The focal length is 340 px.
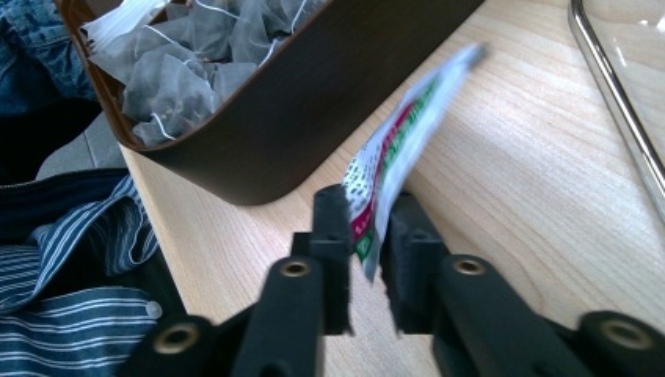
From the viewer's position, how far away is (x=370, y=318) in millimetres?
135

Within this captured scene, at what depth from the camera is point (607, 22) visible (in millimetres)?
142

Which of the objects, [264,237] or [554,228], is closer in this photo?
[554,228]

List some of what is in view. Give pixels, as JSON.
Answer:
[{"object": "sachet", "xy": [397, 148]}]

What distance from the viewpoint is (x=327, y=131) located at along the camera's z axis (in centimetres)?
16.0

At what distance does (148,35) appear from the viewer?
0.182 m

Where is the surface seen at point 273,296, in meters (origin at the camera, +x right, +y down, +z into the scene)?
(-0.010, 0.019, 0.061)

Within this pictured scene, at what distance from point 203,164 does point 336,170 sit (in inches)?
2.51

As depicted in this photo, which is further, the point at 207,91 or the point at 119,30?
the point at 119,30

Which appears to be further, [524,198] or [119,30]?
[119,30]

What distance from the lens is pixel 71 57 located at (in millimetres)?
343

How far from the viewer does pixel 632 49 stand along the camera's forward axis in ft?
0.439

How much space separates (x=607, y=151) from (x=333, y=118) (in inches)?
4.22

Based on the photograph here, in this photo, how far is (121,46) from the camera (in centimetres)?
18.2

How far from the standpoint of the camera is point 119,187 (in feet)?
1.128

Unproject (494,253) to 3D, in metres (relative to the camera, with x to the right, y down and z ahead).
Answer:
(0.061, 0.024, 0.127)

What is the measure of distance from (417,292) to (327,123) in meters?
0.100

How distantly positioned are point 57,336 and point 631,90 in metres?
0.314
